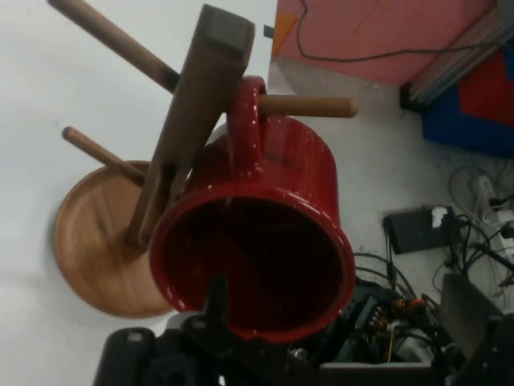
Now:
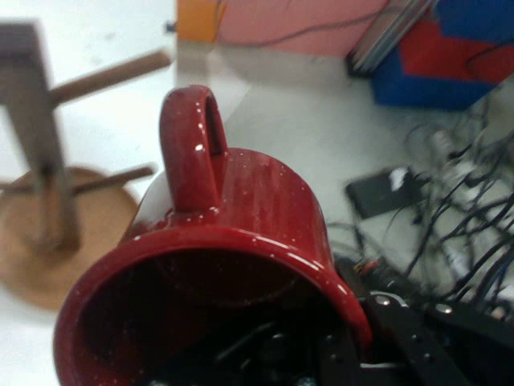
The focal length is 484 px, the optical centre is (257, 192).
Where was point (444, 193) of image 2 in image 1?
[481, 239]
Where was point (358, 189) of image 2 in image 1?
[396, 222]
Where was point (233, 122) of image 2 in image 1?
hidden
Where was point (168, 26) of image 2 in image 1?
[265, 31]
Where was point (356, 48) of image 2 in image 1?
[414, 81]
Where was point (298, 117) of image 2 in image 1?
[346, 140]
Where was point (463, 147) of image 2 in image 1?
[505, 196]
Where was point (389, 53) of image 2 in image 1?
[446, 91]
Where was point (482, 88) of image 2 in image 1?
out of view
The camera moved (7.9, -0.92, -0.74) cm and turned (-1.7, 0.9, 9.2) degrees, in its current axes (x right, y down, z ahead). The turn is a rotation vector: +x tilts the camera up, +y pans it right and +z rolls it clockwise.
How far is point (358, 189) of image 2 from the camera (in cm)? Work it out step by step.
In image 1: (396, 222)
Lens distortion: small
With the camera's turn undone = (396, 222) rotated by (1.7, -0.9, -9.2) degrees = (390, 186)
Shift in x = 390 - 358 = 32 px
Pixels from centre = 390 - 257 = 133 px
Depth = (focal length * move right - pixels from centre * move ahead) / shift = (484 * 7.9 - 133 * (-0.74)) / 32 = (3823.6 - (-98.42)) / 32 = 3922.02 / 32 = 122.6 cm
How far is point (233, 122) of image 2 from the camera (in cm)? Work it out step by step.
In image 1: hidden, so can't triangulate
Estimated depth: about 122.2 cm
